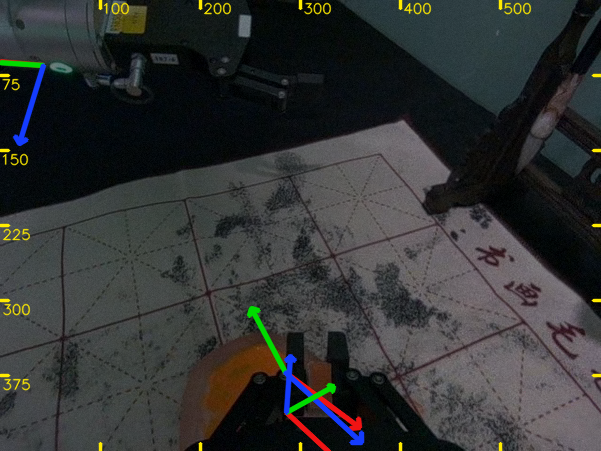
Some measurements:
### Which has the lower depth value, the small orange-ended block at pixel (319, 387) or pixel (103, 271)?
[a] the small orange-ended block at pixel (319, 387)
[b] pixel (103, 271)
[a]

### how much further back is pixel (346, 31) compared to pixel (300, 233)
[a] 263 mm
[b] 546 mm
[a]

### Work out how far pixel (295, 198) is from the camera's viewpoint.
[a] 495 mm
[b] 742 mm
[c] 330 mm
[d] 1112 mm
[c]

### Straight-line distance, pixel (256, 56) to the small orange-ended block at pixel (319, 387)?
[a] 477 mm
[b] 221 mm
[a]

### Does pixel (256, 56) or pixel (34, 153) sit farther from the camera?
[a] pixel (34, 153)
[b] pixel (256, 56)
[b]

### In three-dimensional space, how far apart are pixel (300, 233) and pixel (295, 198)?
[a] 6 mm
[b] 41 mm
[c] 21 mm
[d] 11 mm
[b]

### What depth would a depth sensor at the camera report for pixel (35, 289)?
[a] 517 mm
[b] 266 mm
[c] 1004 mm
[b]

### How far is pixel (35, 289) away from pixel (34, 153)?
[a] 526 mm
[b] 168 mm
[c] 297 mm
[b]

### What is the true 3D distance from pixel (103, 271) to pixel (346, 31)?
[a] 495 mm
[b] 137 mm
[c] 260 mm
[a]

